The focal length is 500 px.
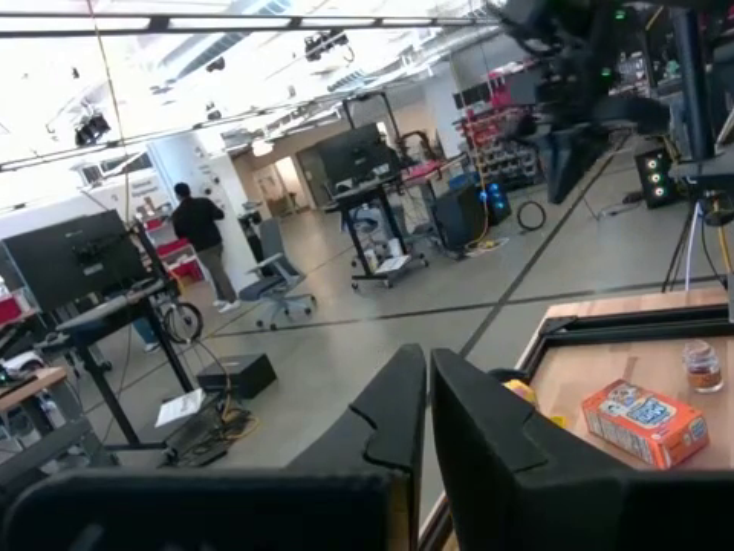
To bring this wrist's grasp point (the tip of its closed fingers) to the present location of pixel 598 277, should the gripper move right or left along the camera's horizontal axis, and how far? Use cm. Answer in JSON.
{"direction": "right", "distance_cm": 129.2}

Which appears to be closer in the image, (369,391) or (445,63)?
(369,391)

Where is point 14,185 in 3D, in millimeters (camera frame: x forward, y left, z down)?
(4412, 3100, -787)

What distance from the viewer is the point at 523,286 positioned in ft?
9.89

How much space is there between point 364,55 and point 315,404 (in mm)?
3681

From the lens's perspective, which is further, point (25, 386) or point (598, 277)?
point (598, 277)

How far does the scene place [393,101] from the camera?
5.00 meters

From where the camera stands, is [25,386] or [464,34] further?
[464,34]

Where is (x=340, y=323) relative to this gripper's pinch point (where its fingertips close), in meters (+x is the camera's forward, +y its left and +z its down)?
(3.505, 0.204, 0.331)

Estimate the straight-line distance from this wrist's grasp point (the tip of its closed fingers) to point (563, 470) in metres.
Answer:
0.05

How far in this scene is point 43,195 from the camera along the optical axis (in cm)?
452.7

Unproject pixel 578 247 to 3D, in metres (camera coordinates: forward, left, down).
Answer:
(3.229, -1.401, -0.187)

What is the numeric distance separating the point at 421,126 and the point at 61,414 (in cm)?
391.2

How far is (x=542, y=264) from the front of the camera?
3.22 m

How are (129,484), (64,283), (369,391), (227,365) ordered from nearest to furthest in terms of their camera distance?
(129,484), (369,391), (64,283), (227,365)

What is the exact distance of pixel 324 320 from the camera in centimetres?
380.5

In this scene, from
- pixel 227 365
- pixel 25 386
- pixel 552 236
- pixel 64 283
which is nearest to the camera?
pixel 25 386

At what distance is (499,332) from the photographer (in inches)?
103.17

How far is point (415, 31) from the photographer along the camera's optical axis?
16.012ft

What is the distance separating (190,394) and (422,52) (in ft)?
12.55

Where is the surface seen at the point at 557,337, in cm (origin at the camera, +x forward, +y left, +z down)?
(73.3, -28.6, 9.3)

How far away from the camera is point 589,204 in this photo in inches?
153.52

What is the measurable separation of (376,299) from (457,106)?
2171mm

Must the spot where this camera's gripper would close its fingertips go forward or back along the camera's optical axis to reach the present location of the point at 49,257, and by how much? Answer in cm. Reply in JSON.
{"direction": "forward", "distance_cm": 199.4}

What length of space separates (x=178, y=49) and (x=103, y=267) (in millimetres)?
3134

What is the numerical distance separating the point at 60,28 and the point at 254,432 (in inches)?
119.29

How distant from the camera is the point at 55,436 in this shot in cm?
240.9
